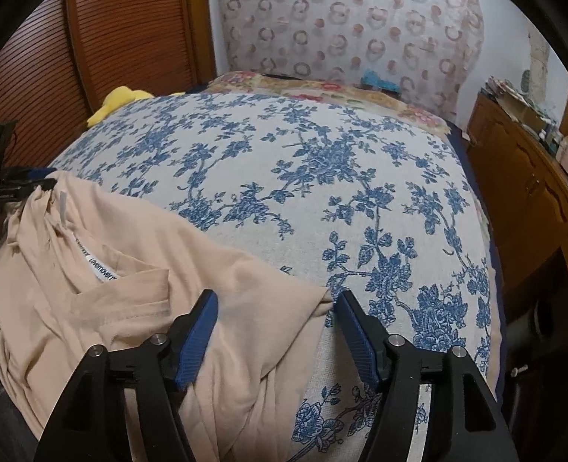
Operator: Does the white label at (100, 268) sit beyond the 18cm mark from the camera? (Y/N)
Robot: N.
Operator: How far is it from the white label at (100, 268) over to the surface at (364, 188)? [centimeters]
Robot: 21.0cm.
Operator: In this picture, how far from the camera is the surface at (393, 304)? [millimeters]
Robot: 123mm.
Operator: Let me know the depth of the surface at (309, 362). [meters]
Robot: 0.101m.
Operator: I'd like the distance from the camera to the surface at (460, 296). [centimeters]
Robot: 12.0cm.
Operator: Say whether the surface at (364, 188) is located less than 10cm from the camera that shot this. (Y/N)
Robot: N.
